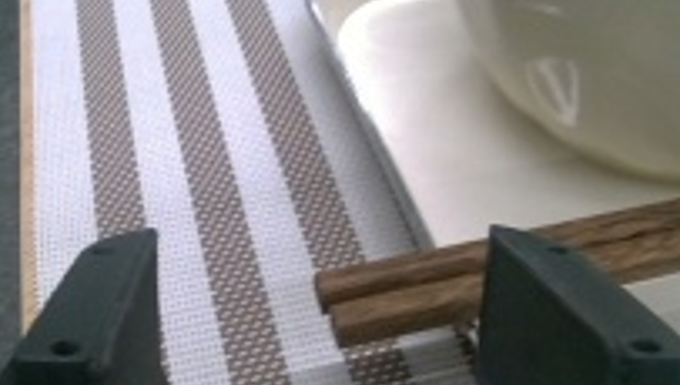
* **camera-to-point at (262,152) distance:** 17.8 cm.
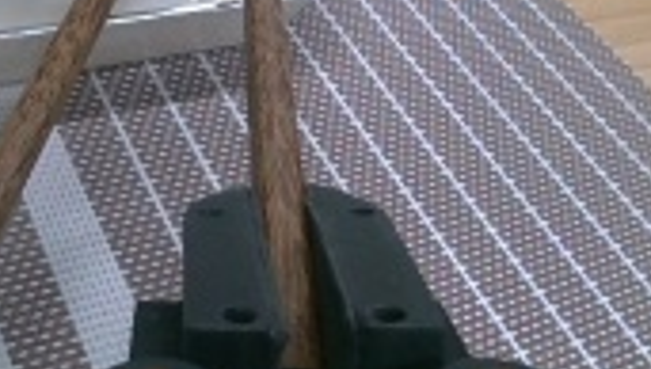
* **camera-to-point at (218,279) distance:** 8.4 cm.
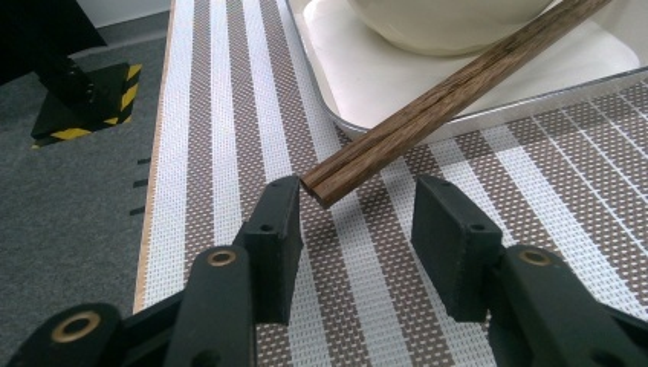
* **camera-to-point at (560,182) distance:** 11.9 cm.
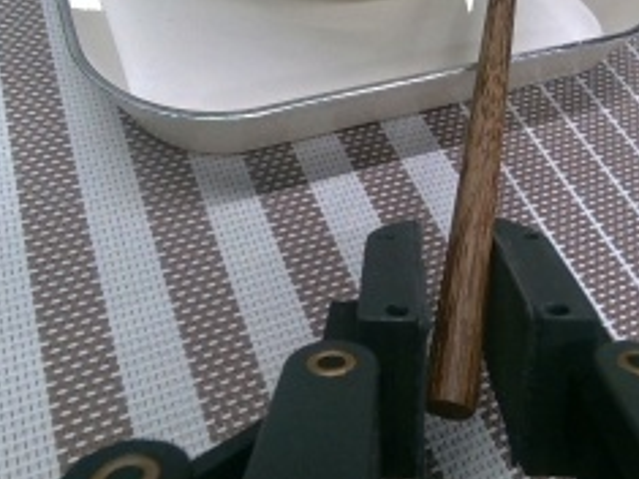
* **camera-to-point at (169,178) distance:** 13.1 cm.
